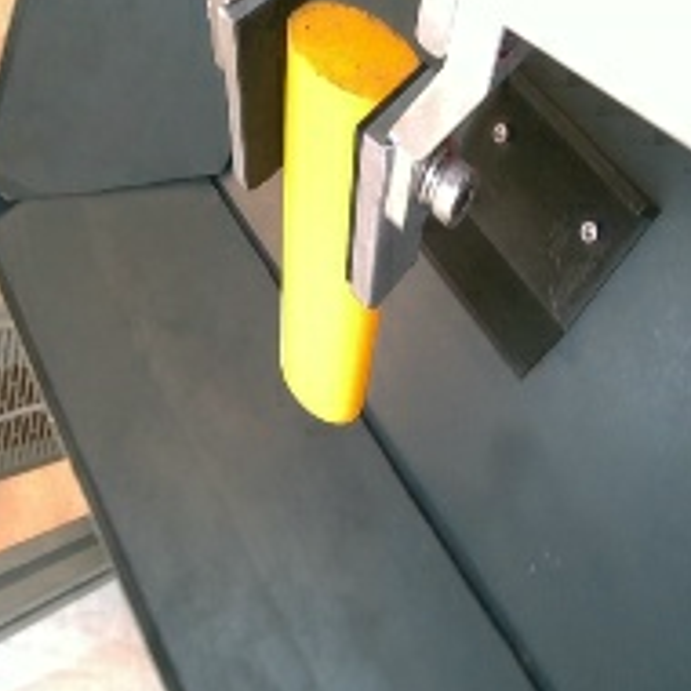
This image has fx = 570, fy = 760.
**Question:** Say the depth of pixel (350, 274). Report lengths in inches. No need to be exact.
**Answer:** 5in

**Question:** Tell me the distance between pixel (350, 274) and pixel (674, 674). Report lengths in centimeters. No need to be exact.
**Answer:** 35cm

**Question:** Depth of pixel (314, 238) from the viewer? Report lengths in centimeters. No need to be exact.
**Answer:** 15cm

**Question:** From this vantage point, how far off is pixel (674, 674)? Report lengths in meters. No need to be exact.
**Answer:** 0.37m

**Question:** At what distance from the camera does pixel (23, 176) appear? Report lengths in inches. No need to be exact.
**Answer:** 21in

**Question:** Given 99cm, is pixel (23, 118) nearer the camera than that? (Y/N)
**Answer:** Y

